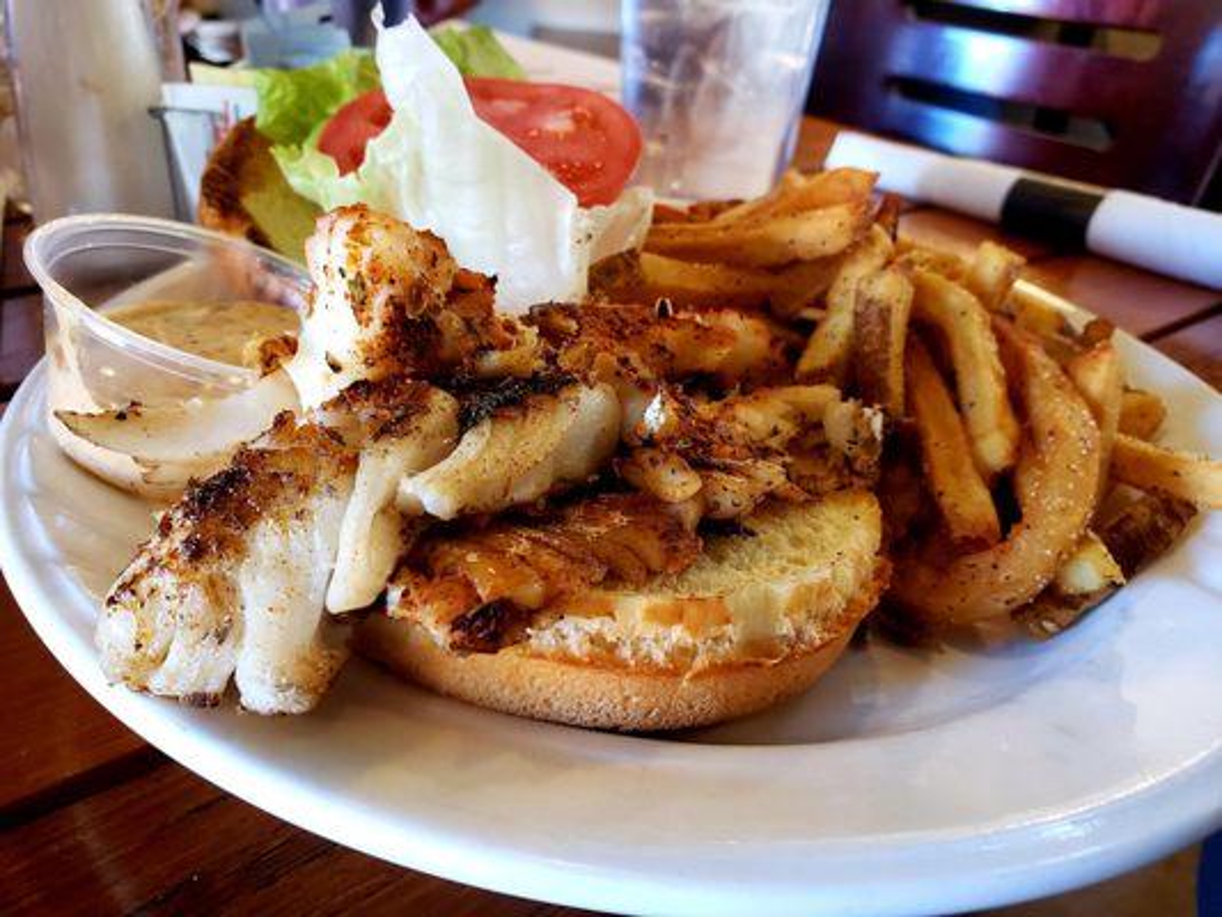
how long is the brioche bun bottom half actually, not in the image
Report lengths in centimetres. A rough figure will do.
9 centimeters.
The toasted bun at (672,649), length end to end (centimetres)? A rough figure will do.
9 centimeters.
